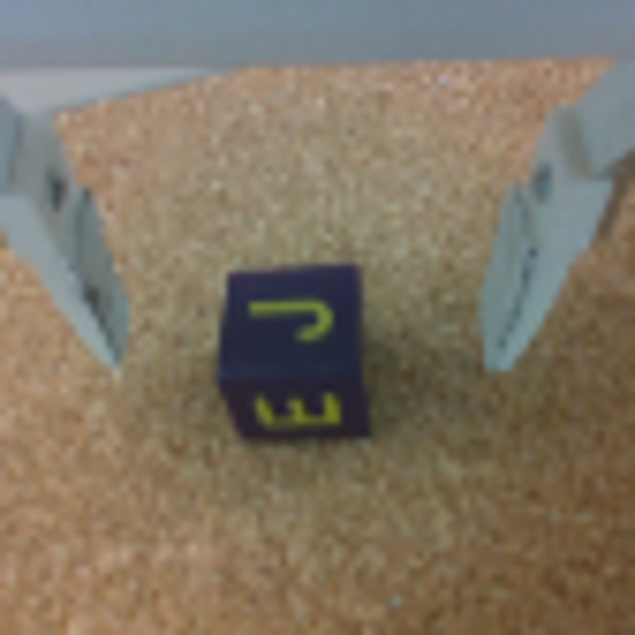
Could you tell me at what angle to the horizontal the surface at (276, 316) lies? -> ~1 deg.
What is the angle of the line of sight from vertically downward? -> ~37 deg.
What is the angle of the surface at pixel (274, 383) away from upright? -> ~6 deg.
